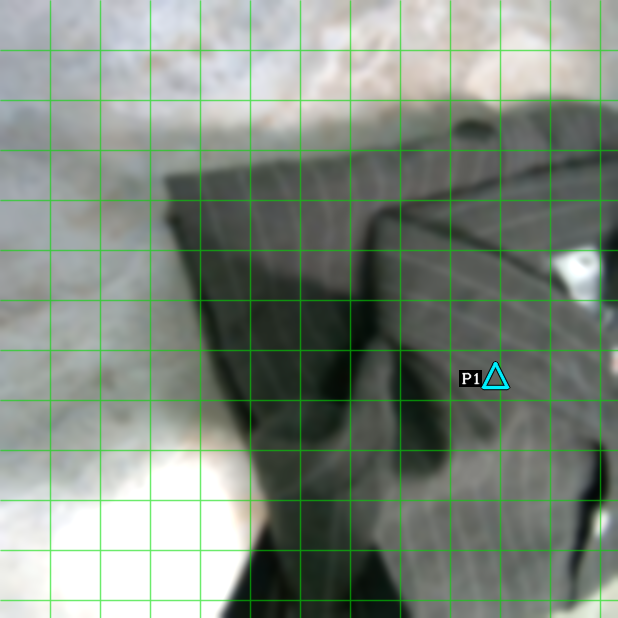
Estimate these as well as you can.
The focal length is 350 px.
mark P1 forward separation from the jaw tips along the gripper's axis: 0.03m
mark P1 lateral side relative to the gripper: right
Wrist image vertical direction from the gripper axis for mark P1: up
